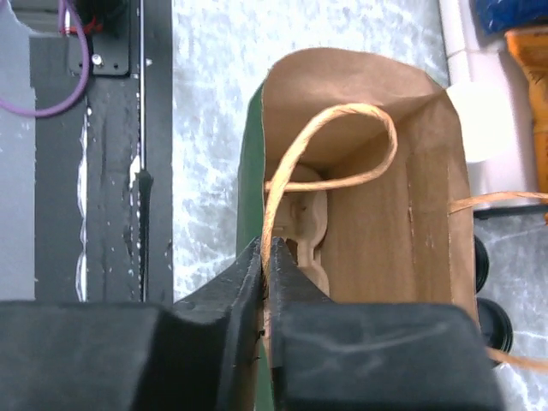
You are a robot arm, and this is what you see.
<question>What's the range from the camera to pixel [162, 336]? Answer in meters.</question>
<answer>0.04 m.</answer>
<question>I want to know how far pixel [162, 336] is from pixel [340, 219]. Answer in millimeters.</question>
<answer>329 mm.</answer>
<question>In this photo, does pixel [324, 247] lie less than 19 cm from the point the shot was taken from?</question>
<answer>No.</answer>
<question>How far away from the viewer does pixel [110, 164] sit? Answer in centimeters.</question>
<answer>41 cm.</answer>
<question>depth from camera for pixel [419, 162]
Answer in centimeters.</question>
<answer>23 cm.</answer>
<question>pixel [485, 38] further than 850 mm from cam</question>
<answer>No.</answer>
